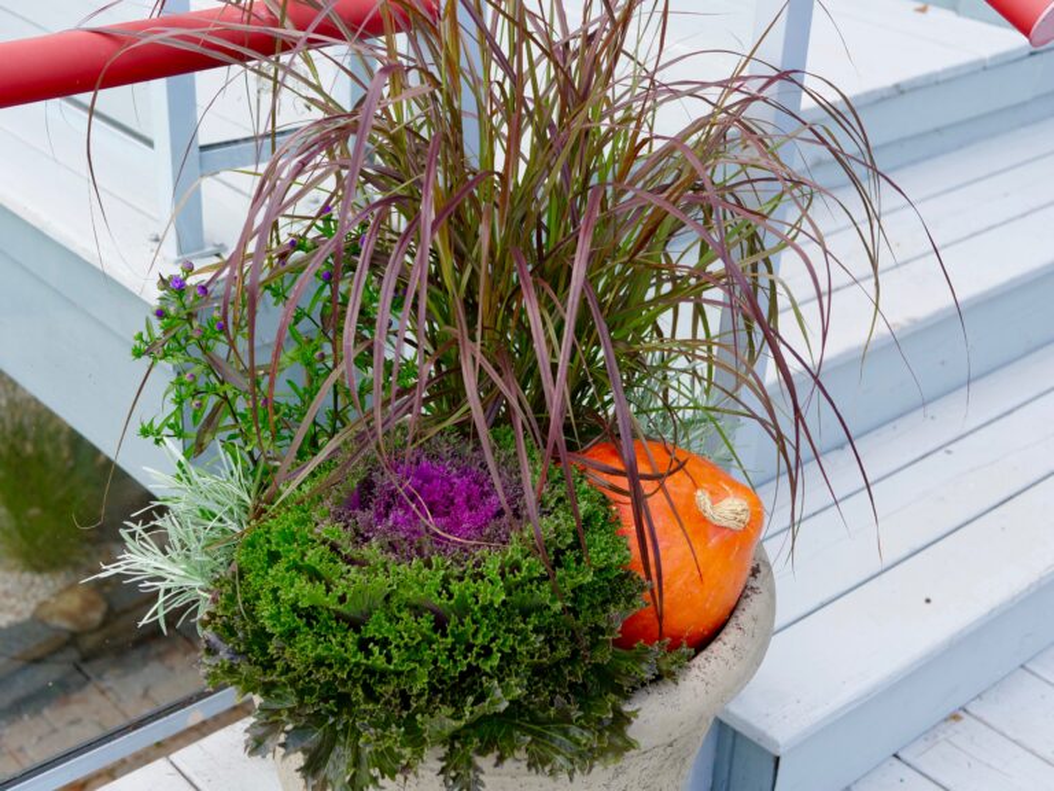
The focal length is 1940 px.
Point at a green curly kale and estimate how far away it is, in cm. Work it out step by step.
Position in the image: (431, 644)
Edges: (209, 640), (670, 657)
Apparent span = √((670 − 209)² + (657 − 640)²) = 461 px
Real span ≈ 34.1 cm
Depth = focal length × real span ÷ apparent span = 1940 × 34.1 ÷ 461 = 143.5 cm
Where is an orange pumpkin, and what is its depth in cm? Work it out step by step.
Position in the image: (696, 529)
Edges: (666, 446), (704, 642)
Apparent span = √((704 − 666)² + (642 − 446)²) = 200 px
Real span ≈ 16.2 cm
Depth = focal length × real span ÷ apparent span = 1940 × 16.2 ÷ 200 = 157.1 cm
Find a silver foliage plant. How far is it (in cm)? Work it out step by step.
Position in the image: (185, 534)
Edges: (140, 625), (231, 451)
Apparent span = √((231 − 140)² + (625 − 451)²) = 196 px
Real span ≈ 16.4 cm
Depth = focal length × real span ÷ apparent span = 1940 × 16.4 ÷ 196 = 162.3 cm
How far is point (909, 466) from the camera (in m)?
2.226
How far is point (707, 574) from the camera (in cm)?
157.7
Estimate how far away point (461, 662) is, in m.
1.411
